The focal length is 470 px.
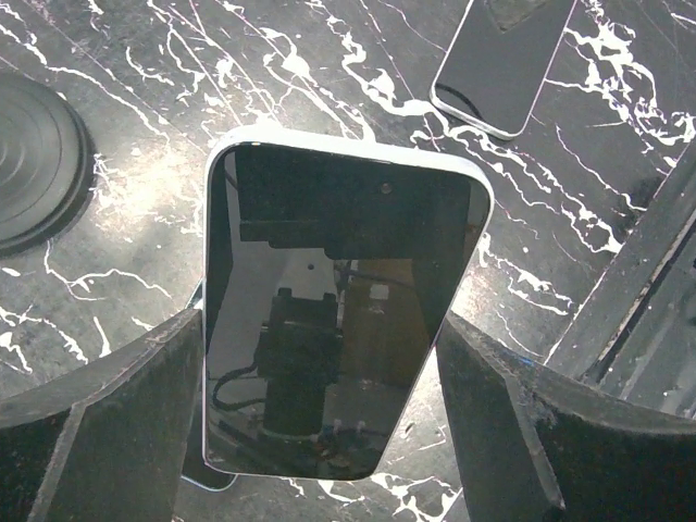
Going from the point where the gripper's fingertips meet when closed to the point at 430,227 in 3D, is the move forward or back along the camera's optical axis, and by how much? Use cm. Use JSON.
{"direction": "back", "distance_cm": 3.0}

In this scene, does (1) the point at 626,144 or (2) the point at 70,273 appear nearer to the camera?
(2) the point at 70,273

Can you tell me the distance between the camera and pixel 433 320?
0.140 m

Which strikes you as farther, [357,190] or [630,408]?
[357,190]

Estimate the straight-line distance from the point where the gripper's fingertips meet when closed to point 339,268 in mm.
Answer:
30

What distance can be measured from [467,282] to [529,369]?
8.57 inches

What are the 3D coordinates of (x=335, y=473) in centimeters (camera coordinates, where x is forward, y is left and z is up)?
(17.3, 0.5, -7.9)

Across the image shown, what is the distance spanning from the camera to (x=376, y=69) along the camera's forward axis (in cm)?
33.2

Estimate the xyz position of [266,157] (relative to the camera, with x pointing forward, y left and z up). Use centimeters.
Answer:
(10.5, 1.8, 2.3)

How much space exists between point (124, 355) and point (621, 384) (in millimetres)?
325

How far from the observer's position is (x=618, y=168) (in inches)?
13.70

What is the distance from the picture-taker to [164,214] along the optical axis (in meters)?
0.289

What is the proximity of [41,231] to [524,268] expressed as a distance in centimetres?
30.3

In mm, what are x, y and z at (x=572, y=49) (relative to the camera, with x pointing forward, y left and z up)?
(362, -169, 160)

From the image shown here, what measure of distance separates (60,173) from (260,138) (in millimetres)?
222

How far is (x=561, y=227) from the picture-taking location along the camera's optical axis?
1.085 ft

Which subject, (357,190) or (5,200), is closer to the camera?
(357,190)

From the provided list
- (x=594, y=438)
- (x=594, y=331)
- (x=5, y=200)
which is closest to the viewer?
(x=594, y=438)

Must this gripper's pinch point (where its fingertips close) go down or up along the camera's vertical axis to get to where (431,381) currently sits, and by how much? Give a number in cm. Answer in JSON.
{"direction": "down", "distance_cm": 5.6}

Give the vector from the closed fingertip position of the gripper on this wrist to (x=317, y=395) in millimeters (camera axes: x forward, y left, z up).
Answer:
(3, 1, -24)

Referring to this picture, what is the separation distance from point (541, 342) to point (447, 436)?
88 mm

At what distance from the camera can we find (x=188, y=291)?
282 mm

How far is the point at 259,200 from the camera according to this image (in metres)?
0.112

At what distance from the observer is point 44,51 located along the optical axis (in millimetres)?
296

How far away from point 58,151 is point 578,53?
0.368 metres

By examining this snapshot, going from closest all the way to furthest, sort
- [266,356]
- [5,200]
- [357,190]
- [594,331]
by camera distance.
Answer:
[357,190], [266,356], [5,200], [594,331]

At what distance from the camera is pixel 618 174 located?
0.347 m
